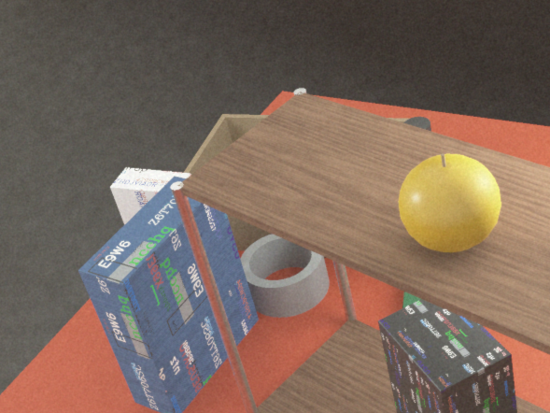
The distance of pixel <123, 241> from the box seen at <167, 301> is about 3.0 inches.
From the camera's viewpoint, the closer of pixel <477, 46> and pixel <317, 349> is pixel <317, 349>.
The camera's distance to the box seen at <167, 301> comes out to 42.0 inches.
The estimated depth of pixel <303, 279> from the camera is 46.9 inches.
The 3D distance between pixel <439, 328> and pixel <390, 331> comes to 1.7 inches.
How much farther pixel <123, 241> is than pixel <390, 331> from the camera: 5.8 inches.
Given pixel <287, 258> and pixel <439, 328>, the farther one from the lens is pixel <287, 258>.
